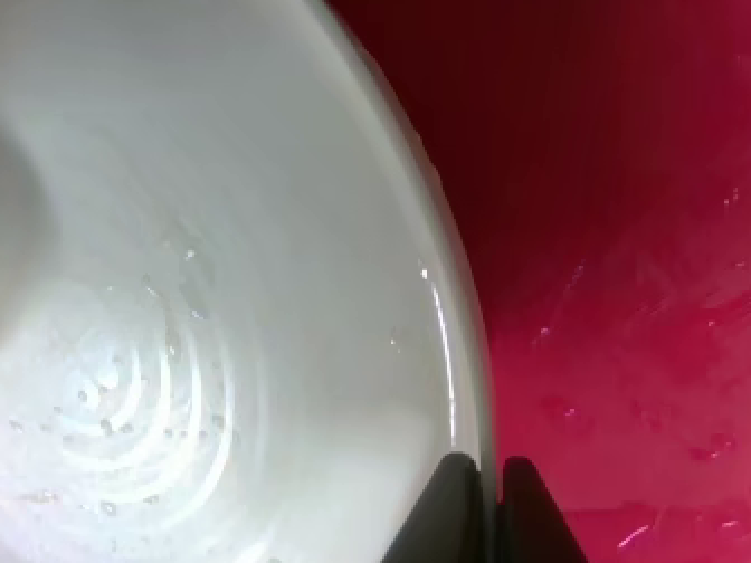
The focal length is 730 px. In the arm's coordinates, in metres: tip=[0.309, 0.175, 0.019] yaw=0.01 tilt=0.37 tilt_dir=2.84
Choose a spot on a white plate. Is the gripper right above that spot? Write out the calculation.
White plate: pixel (211, 309)
Going straight down, the gripper lands at: (539, 395)
Error right in the picture ≈ -0.056 m
Error up in the picture ≈ 0.010 m
Picture right, in the arm's axes = (cos(yaw), sin(yaw)) = (cos(0.01), sin(0.01)) = (1.000, 0.010)
Picture up, in the arm's axes = (-sin(yaw), cos(yaw)) = (-0.010, 1.000)
Move = error right · picture right + error up · picture up = -0.056 · (1.000, 0.010) + 0.010 · (-0.010, 1.000) = (-0.056, 0.009) m
New position = tip + move = (0.309, 0.175) + (-0.056, 0.009) = (0.253, 0.184) m
Distance to move = √((-0.056)² + 0.009²) = 0.057 m
Lined up (within 0.02 m)? 0.057 ≥ 0.02, so no
